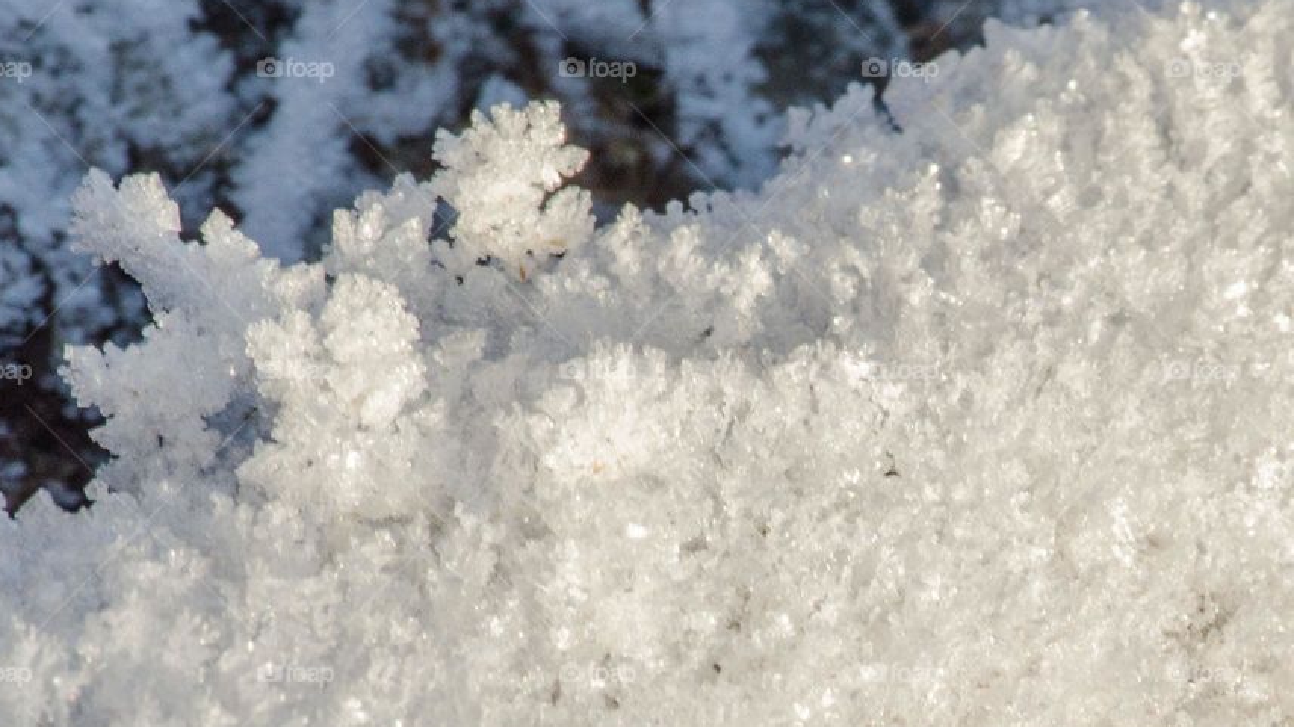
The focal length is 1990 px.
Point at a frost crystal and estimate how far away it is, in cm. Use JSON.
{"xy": [514, 186], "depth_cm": 24.7}
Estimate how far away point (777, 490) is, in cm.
23.0
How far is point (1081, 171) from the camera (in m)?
0.25
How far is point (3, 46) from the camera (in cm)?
31.0
